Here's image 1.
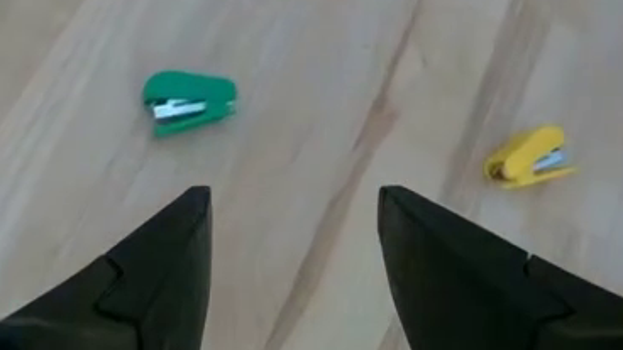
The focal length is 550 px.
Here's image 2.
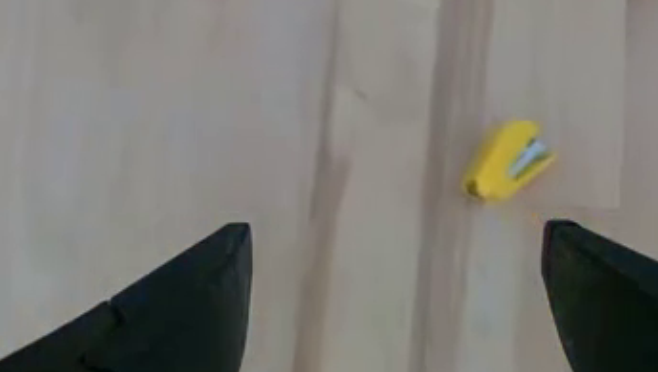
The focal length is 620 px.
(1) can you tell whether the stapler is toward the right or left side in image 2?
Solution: right
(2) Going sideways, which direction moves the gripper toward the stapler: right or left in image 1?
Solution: right
